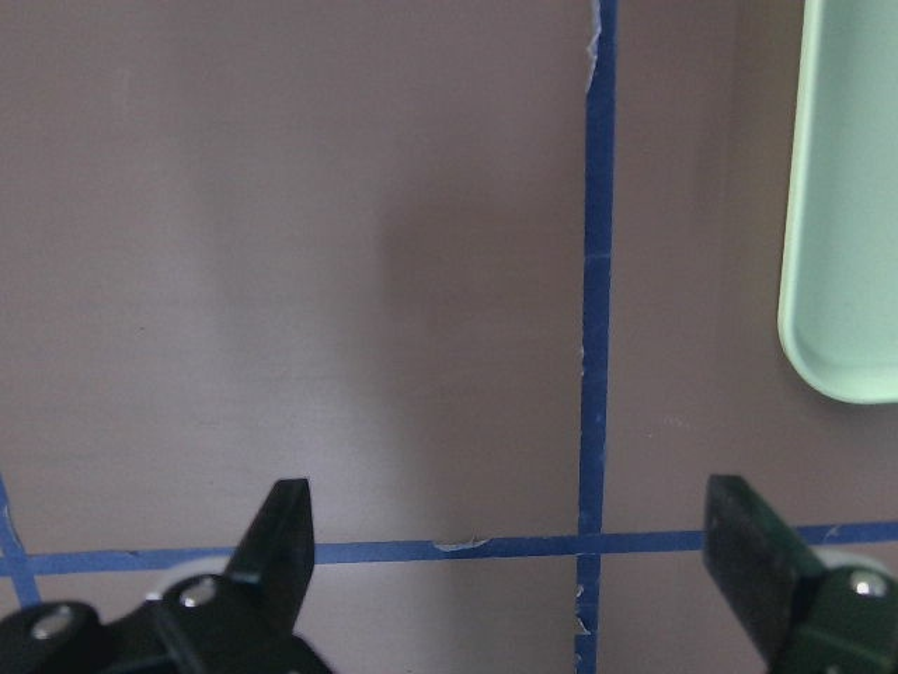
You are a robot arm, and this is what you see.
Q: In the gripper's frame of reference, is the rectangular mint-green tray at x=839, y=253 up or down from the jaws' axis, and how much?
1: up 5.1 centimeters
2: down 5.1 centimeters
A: 1
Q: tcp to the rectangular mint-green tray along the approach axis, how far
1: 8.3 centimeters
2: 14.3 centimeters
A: 1
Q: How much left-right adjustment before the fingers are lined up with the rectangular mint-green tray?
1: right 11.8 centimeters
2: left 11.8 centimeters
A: 1
